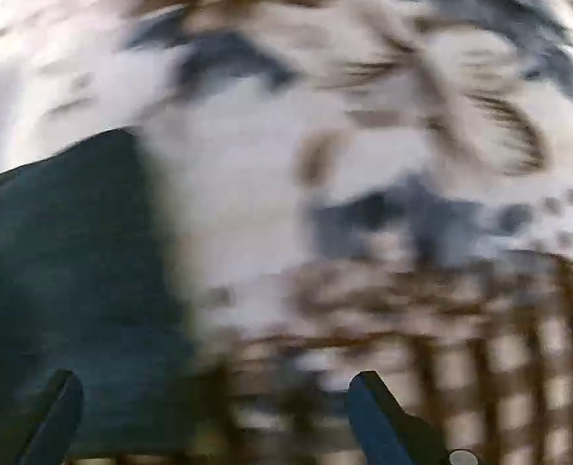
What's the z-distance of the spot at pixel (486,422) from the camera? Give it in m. Looks like 0.205 m.
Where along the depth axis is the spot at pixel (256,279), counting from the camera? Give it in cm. I'd say 22.2 cm.
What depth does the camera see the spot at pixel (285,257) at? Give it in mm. About 224 mm from the camera.
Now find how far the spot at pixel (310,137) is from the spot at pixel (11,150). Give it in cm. I'd say 20.9 cm.
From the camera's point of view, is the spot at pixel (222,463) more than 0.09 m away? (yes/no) Yes.
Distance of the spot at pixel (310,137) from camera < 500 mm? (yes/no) Yes.
